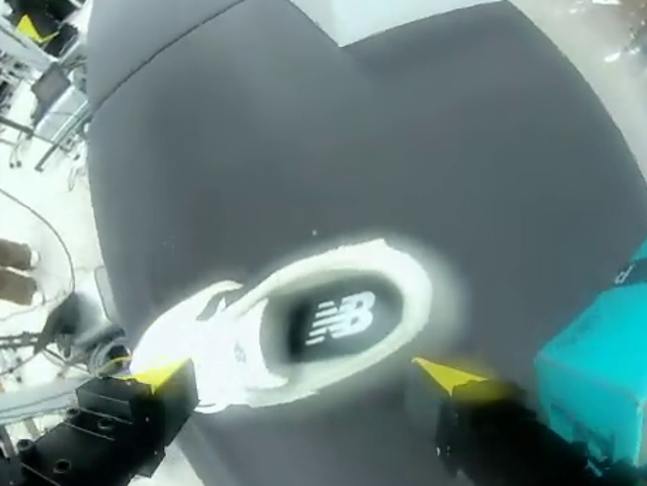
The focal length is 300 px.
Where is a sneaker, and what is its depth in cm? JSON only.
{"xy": [346, 312], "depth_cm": 21.8}
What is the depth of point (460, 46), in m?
0.257
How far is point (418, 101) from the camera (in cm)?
26.5
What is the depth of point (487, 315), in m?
0.236
